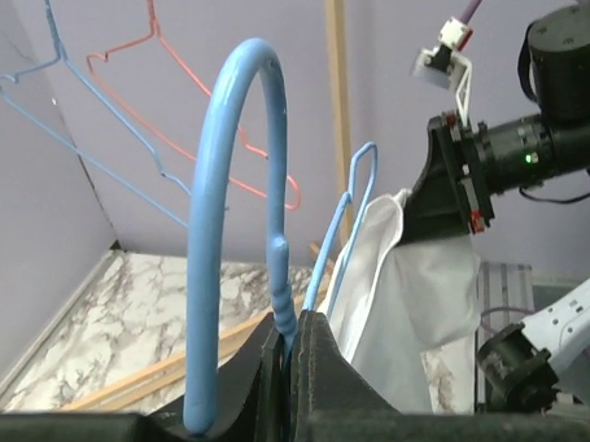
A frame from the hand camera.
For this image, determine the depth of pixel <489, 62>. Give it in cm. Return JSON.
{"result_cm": 69.7}
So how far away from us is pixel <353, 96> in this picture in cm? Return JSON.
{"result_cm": 77.9}
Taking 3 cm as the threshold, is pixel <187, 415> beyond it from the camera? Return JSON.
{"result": true}
